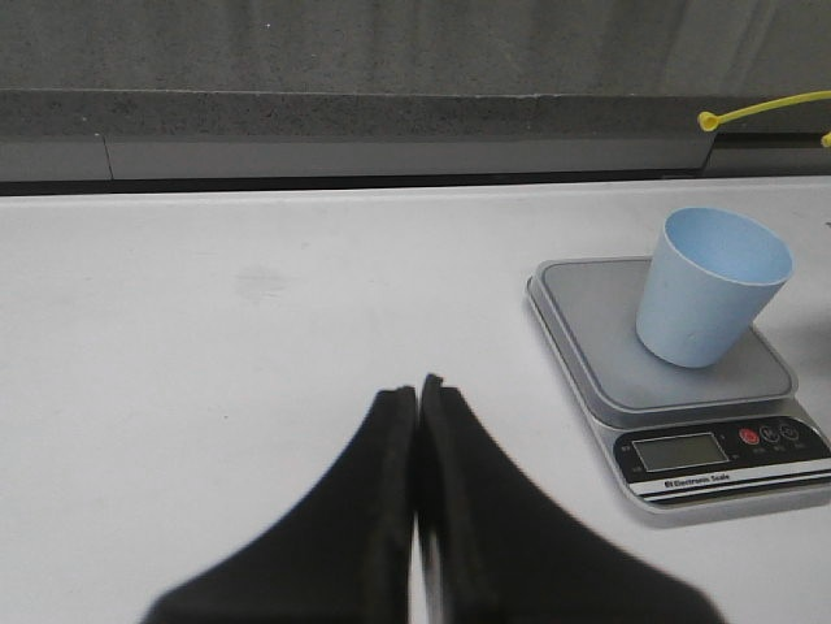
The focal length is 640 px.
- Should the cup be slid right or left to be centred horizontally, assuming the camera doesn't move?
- left
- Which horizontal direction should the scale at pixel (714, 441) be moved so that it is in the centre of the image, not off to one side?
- left
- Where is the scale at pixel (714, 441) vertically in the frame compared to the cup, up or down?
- down
